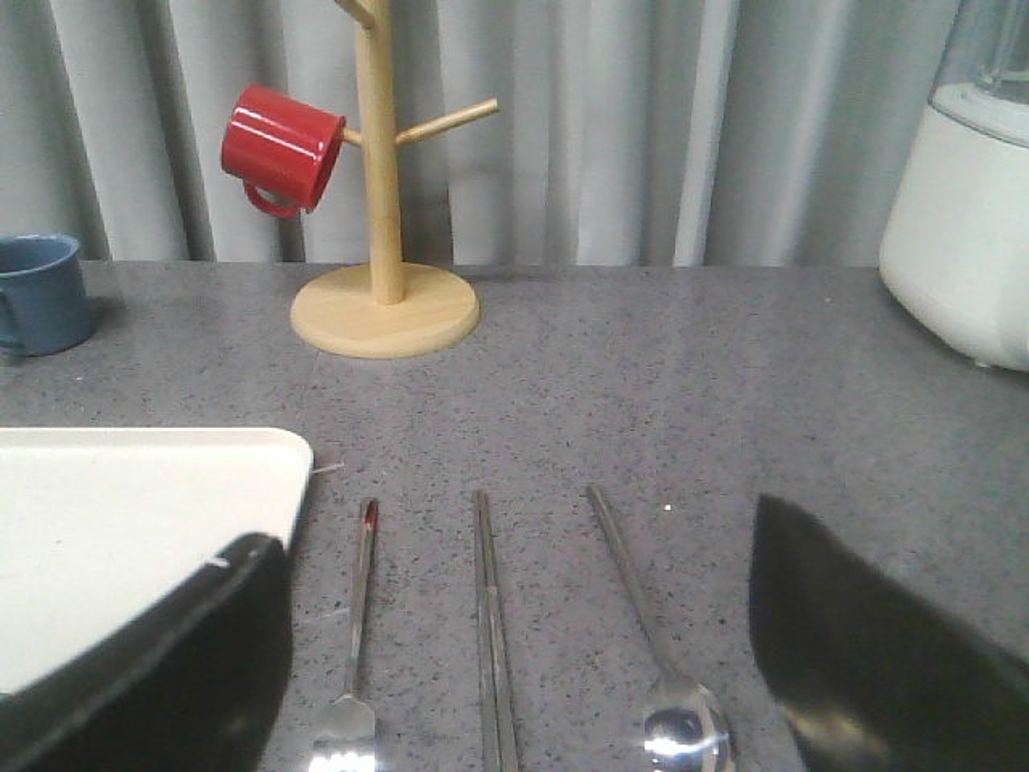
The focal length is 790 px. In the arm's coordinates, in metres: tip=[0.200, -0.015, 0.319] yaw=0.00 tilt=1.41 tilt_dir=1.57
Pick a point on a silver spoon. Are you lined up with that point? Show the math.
Silver spoon: at (344, 727)
Where the gripper would land if lowered vertically: below the image
Error right in the image ≈ -0.079 m
Error up in the image ≈ 0.126 m
Image right, in the arm's axes = (cos(yaw), sin(yaw)) = (cos(0.00), sin(0.00)) = (1.000, 0.000)
Image up, in the arm's axes = (-sin(yaw), cos(yaw)) = (0.000, 1.000)
Move = error right · image right + error up · image up = -0.079 · (1.000, 0.000) + 0.126 · (0.000, 1.000) = (-0.079, 0.126) m
Goal = tip + move = (0.200, -0.015) + (-0.079, 0.126) = (0.121, 0.111) m
Distance to move = √((-0.079)² + 0.126²) = 0.149 m
Lined up (within 0.02 m)? 0.149 ≥ 0.02, so no
